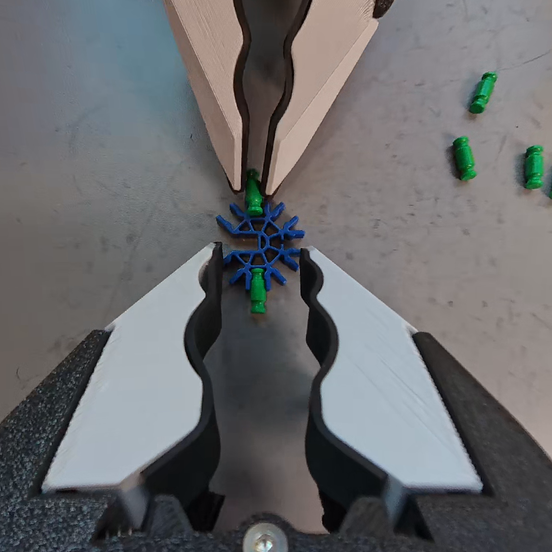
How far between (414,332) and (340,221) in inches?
3.08

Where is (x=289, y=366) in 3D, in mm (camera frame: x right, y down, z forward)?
(6, 35, 153)

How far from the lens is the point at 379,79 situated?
0.18 meters

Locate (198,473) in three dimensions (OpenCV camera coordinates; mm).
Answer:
(-14, 36, 71)

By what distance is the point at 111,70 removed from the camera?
170 millimetres

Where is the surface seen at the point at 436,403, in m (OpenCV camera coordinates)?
(0.031, 0.025, 0.077)

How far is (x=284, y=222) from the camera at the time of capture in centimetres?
16.3

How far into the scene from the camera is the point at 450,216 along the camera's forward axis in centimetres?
16.9

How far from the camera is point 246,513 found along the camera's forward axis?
14.2cm

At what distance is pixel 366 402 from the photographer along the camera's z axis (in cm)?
7.7

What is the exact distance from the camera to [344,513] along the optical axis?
0.465 ft

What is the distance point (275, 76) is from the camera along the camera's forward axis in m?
0.17

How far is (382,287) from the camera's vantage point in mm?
162
